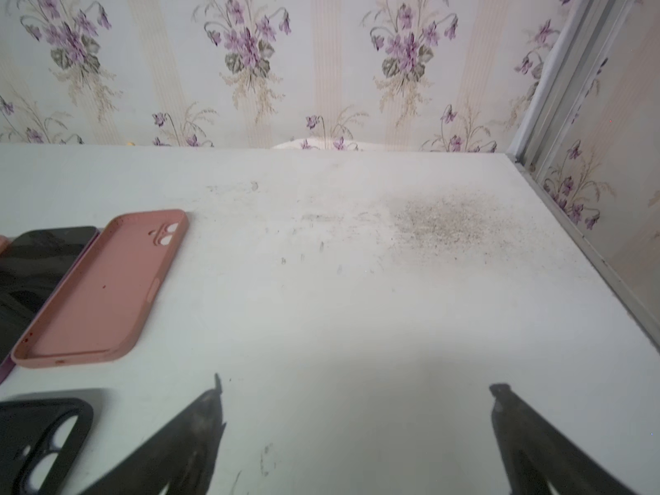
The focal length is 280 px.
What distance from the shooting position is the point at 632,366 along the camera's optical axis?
0.183m

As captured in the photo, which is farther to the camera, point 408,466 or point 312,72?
point 312,72

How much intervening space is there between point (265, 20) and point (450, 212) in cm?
33.4

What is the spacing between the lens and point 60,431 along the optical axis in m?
0.178

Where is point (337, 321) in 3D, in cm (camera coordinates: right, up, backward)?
(0.7, -5.5, -22.0)

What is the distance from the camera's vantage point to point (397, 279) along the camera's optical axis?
0.246 meters

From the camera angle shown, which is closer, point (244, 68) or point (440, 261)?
point (440, 261)

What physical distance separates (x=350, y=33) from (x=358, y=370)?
0.391 m

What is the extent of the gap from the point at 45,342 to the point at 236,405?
6.06 inches

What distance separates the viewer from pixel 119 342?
0.712 feet

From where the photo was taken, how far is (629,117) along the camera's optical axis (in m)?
0.291

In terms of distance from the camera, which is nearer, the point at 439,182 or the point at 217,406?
the point at 217,406

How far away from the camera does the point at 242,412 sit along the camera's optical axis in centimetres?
18.0

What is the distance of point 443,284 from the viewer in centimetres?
24.1

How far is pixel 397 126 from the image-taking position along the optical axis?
43.4 centimetres

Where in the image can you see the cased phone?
(9, 296)

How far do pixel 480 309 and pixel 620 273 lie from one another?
232 millimetres

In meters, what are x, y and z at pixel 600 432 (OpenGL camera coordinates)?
(0.167, -0.107, -0.158)

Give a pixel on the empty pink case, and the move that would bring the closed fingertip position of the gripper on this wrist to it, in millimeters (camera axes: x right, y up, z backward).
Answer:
(103, 296), offset (-195, 12, -152)
